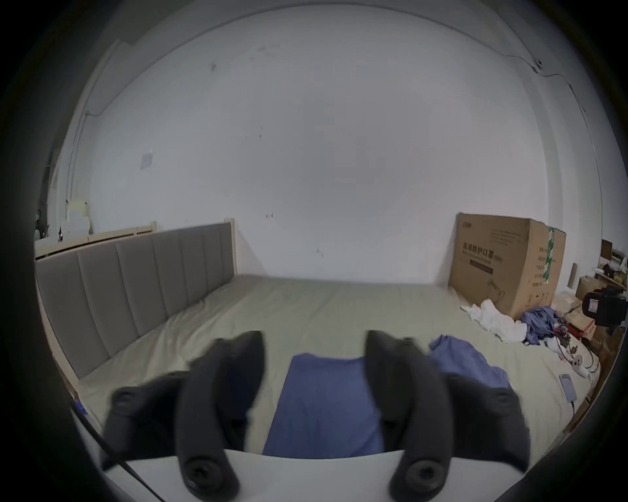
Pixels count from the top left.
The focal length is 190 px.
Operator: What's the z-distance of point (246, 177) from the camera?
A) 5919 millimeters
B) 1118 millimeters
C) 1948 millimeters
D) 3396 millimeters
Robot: B)
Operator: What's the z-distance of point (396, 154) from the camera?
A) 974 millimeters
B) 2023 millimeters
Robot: A)
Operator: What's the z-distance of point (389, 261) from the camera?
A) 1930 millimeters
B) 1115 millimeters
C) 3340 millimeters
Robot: B)
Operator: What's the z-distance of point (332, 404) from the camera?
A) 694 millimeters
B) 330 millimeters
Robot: B)
